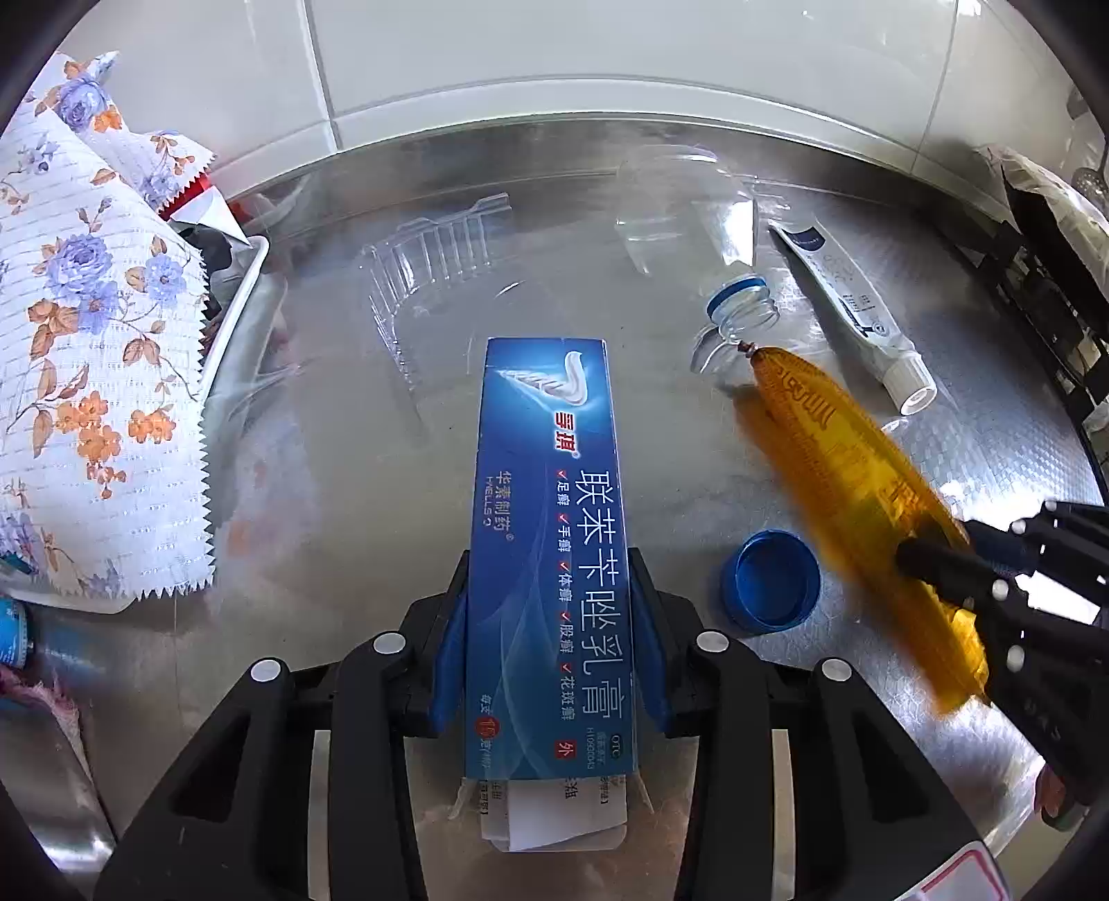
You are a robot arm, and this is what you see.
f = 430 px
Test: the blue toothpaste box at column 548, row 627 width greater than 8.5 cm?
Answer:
No
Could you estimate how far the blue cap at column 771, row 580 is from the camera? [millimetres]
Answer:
117 mm
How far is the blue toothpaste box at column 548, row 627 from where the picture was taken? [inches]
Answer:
3.6 in
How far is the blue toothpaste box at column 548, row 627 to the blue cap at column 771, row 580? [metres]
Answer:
0.075 m
